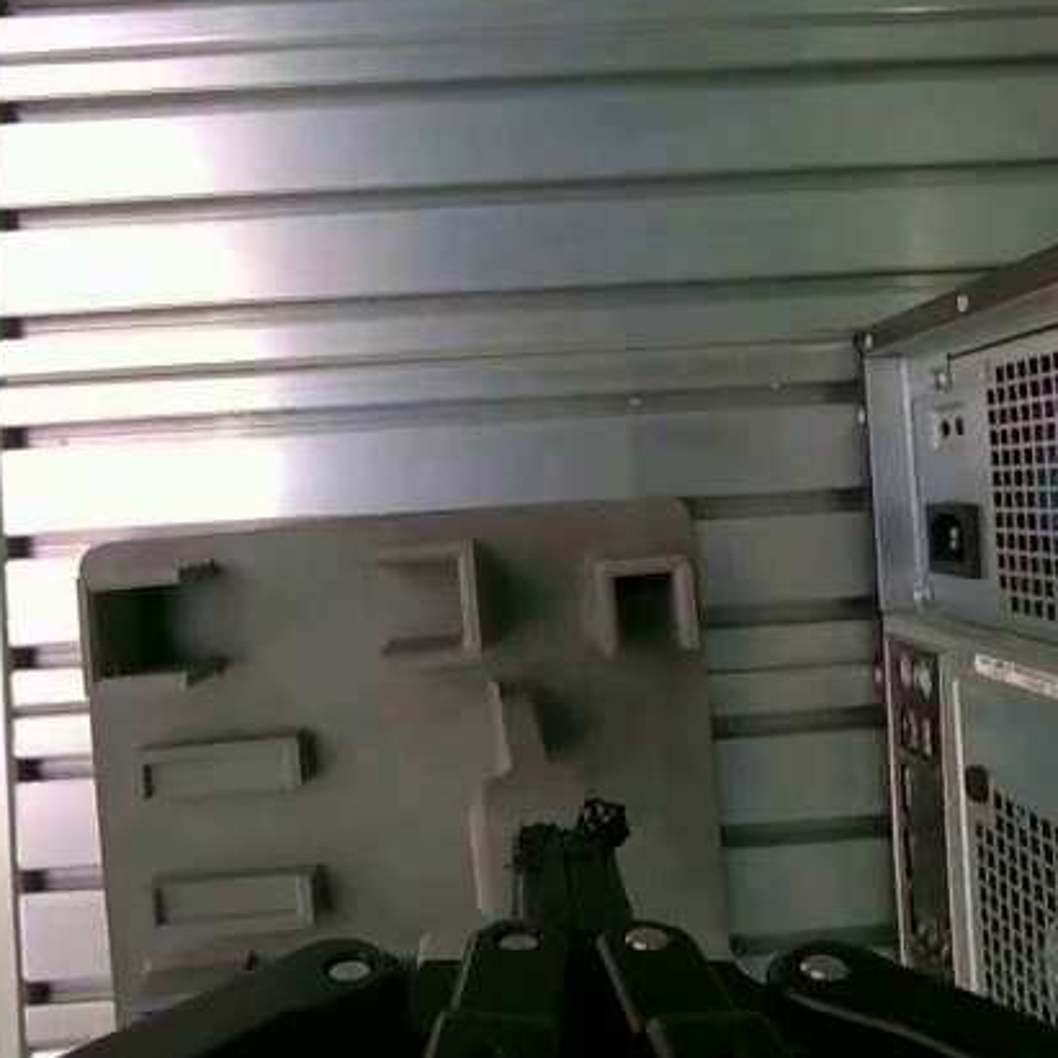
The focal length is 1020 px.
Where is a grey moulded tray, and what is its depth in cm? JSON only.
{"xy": [338, 706], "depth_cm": 35.5}
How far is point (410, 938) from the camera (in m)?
0.353
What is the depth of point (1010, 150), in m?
0.372
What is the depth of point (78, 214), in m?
0.367
